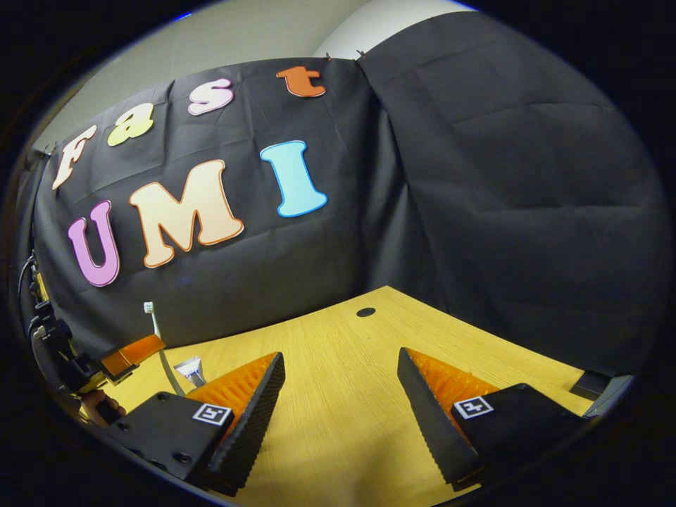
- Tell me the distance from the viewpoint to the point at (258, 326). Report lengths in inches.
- 26.6 in
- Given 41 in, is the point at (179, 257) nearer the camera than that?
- yes
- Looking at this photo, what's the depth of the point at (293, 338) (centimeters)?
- 52.4 cm
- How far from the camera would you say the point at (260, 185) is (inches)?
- 26.8 in
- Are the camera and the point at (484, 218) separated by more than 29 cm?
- yes
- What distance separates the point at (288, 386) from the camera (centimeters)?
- 33.4 cm
